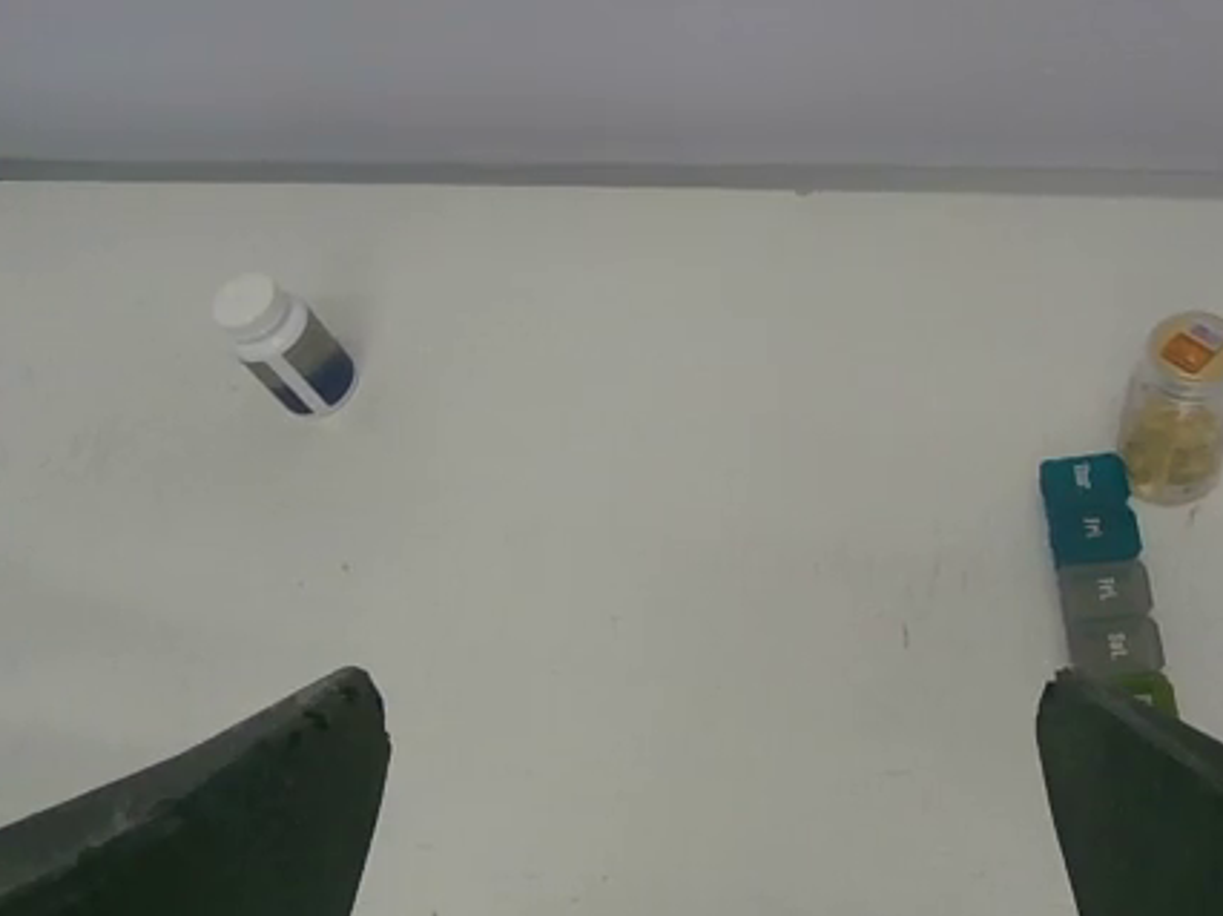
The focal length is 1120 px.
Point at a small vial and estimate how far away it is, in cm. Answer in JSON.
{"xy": [291, 348], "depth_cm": 65.2}
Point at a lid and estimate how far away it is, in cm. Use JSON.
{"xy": [1195, 348], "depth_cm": 47.4}
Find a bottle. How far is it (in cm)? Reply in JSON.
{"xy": [1184, 403], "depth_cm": 48.4}
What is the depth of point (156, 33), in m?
0.748
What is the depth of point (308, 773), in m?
0.120
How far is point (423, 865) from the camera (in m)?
0.544
